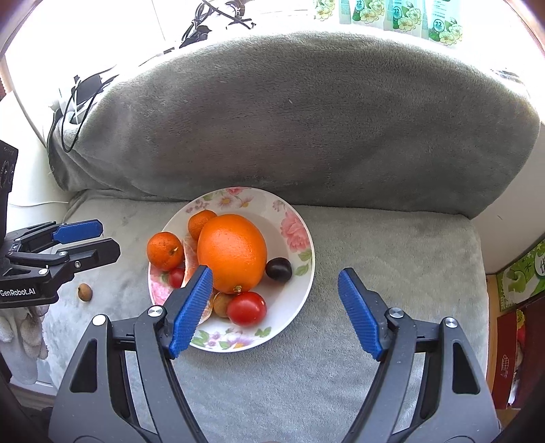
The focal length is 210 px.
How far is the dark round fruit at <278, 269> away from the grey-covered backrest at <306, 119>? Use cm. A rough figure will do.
13
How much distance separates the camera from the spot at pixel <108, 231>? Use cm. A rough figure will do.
28
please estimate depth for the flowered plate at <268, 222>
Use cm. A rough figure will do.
23
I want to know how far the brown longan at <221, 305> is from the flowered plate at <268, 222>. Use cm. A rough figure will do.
10
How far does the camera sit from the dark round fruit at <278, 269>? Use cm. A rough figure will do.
18
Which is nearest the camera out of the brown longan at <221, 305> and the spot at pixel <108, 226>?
brown longan at <221, 305>
